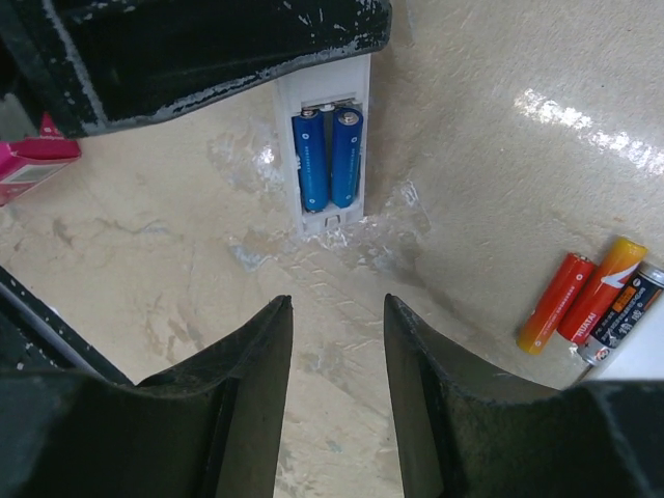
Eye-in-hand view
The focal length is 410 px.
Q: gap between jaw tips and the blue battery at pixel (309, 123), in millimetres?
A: Close to 63 mm.
